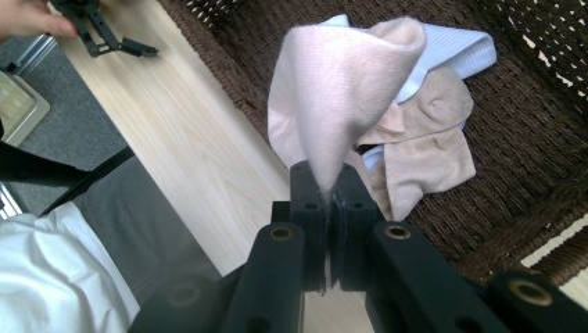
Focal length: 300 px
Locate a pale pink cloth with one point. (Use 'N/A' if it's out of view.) (333, 89)
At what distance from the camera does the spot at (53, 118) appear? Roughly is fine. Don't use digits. One hundred seventeen centimetres
